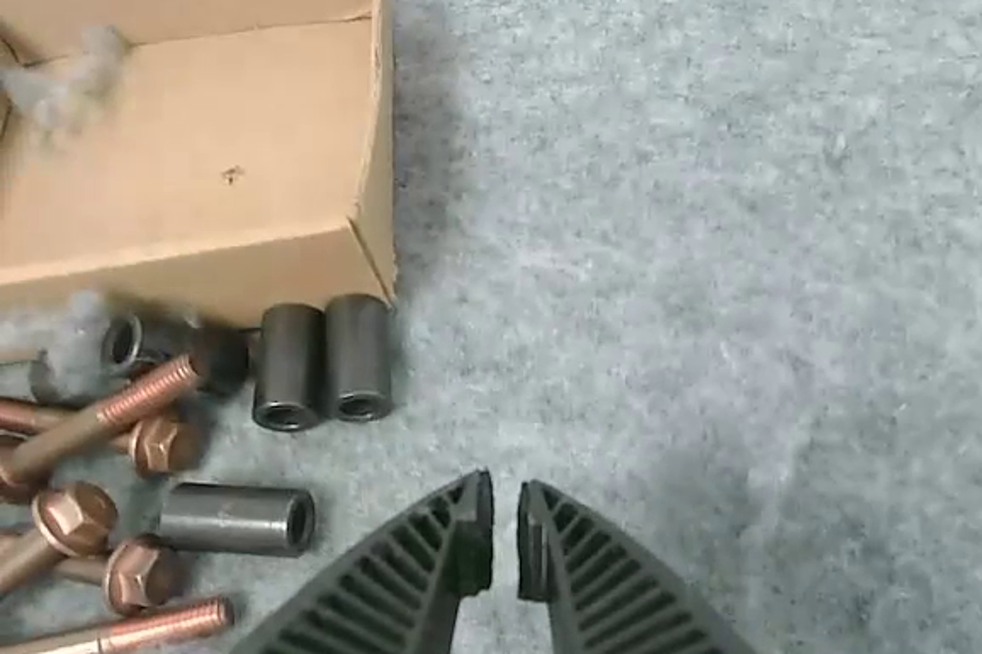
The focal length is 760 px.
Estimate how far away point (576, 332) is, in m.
0.235
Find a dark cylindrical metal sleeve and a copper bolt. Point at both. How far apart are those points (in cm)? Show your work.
Dark cylindrical metal sleeve: pixel (206, 517), depth: about 20.2 cm
Copper bolt: pixel (77, 513), depth: about 19.2 cm
Difference across the image: about 2.8 cm
Depth difference = 20.2 - 19.2 = 1.0 cm
Straight-line distance = sqrt(difference across the image^2 + depth difference^2) = sqrt(2.8^2 + 1.0^2) = 3.0 cm
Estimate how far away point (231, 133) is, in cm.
28.8
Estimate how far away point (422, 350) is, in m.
0.236
